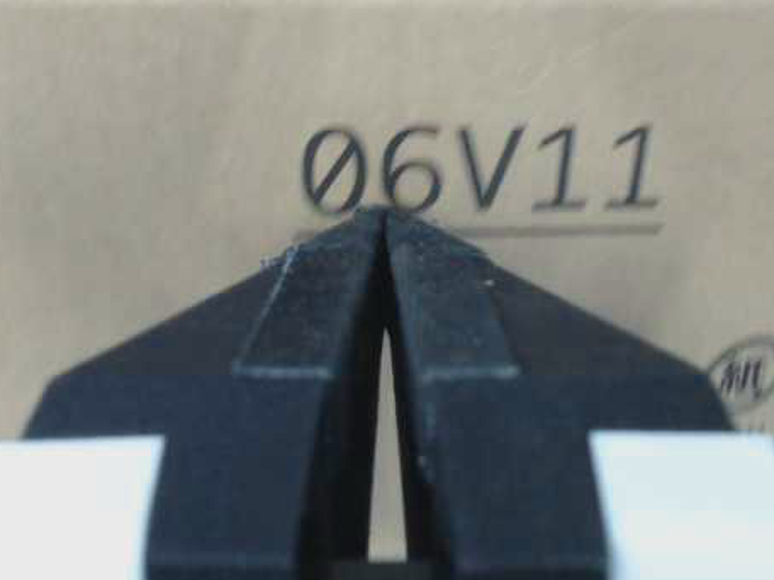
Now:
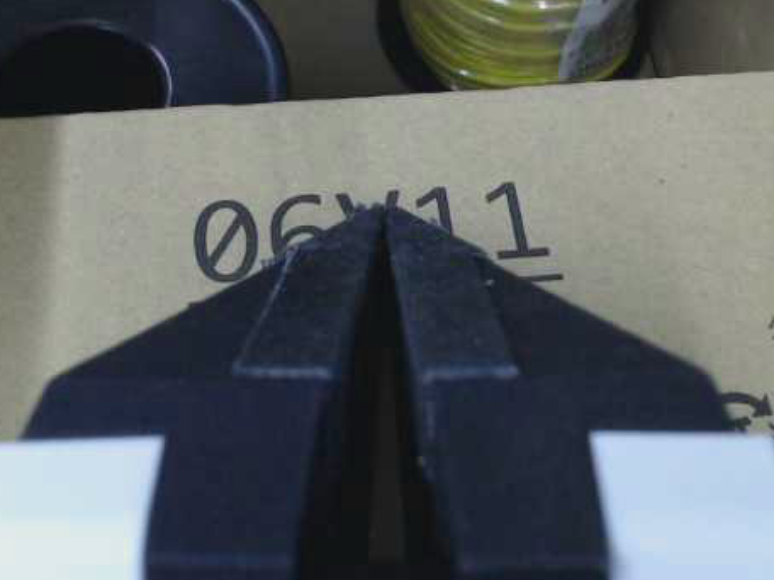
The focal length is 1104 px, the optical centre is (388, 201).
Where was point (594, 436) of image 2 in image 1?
on the gripper
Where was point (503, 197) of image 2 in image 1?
moved
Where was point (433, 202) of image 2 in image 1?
moved
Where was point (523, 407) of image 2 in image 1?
on the gripper
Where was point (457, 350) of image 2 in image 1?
on the gripper
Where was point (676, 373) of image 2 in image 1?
on the gripper
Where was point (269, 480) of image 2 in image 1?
on the gripper
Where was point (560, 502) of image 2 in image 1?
on the gripper
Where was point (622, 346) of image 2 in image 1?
on the gripper
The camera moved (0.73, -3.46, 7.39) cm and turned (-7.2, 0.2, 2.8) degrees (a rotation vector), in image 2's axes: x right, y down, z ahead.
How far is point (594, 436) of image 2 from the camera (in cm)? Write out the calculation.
Match in image 1: it moves with the camera, so can't triangulate
Depth ~ 8.5 cm
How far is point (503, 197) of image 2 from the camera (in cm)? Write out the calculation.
Match in image 1: it moved, so can't triangulate
Depth ~ 17.2 cm
